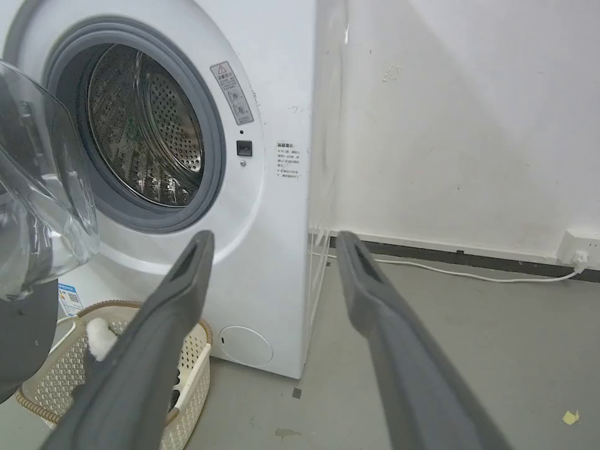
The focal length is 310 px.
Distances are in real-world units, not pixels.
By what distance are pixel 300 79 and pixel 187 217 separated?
11.26 inches

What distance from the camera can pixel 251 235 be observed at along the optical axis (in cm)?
46.6

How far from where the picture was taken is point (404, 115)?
2.748 ft

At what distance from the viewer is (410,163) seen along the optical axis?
889 millimetres

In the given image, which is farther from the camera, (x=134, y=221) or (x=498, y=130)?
(x=498, y=130)

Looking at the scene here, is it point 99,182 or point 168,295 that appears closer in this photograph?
point 168,295

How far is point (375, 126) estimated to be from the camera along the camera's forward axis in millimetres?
863

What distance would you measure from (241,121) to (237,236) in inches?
7.10

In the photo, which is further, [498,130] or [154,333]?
[498,130]

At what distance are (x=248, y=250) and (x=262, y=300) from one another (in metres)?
0.101

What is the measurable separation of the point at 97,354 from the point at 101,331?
0.043 m

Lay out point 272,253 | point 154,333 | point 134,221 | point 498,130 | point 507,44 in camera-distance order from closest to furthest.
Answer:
point 154,333 < point 272,253 < point 134,221 < point 507,44 < point 498,130

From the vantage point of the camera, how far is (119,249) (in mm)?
573

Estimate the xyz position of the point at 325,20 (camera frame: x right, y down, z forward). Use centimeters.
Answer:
(3.1, -24.7, 36.9)

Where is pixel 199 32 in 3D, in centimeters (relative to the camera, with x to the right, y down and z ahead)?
(-12.5, -24.0, 36.5)

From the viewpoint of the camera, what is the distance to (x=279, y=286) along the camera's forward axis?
1.647 ft

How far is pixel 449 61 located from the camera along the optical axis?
2.509 feet

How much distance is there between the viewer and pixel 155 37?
377 millimetres

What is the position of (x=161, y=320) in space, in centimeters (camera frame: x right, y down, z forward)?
(-3.4, 2.4, 7.2)

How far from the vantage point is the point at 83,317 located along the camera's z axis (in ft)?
1.852

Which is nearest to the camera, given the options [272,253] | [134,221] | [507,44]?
[272,253]

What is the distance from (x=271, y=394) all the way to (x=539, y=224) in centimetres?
84.5

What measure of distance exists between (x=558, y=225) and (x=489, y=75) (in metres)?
0.459
